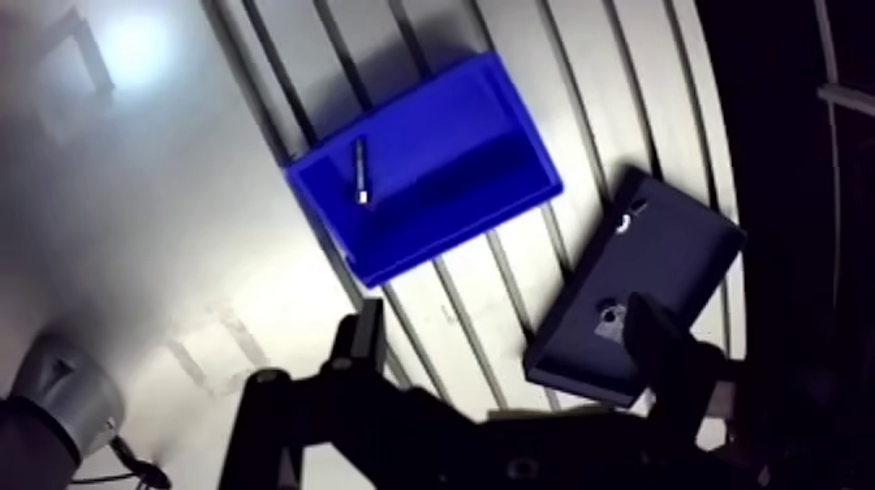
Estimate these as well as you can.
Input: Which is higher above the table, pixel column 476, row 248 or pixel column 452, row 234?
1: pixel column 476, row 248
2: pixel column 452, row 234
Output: 2
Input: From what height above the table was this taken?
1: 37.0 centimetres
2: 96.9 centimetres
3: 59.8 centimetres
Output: 1
